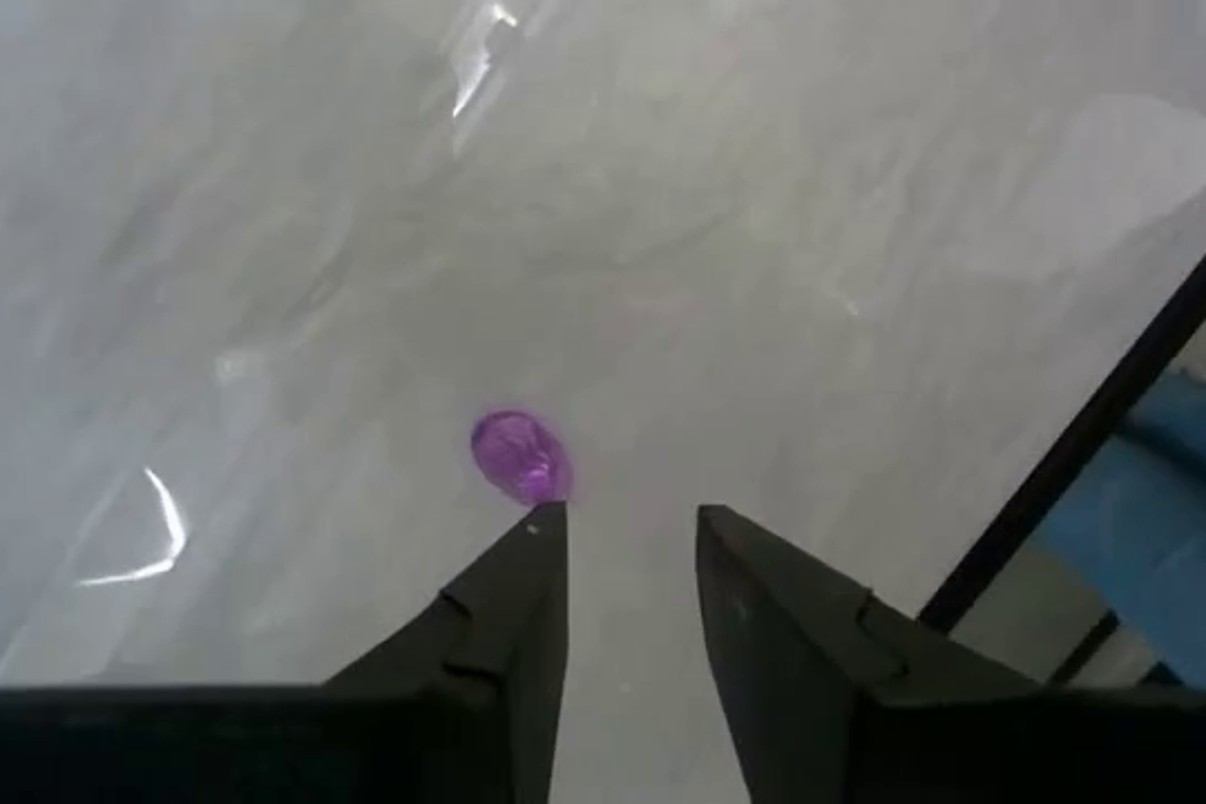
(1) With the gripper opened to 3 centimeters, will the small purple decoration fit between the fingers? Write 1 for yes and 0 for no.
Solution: 1
